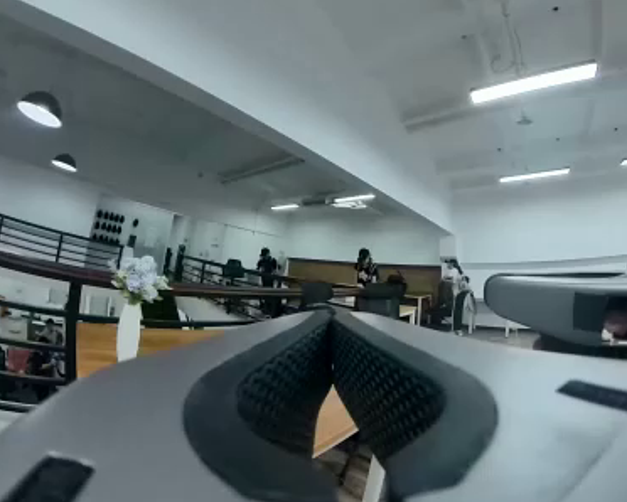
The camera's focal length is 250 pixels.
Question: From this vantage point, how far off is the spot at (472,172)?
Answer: The spot at (472,172) sits about 174.5 in away.

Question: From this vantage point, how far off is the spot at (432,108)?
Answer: The spot at (432,108) sits about 123.9 in away.

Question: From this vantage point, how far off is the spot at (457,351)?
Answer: The spot at (457,351) sits about 2.8 in away.

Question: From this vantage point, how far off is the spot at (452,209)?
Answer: The spot at (452,209) sits about 210.9 in away.

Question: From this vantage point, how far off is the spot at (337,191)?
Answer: The spot at (337,191) sits about 260.5 in away.

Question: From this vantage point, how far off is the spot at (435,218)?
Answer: The spot at (435,218) sits about 175.4 in away.

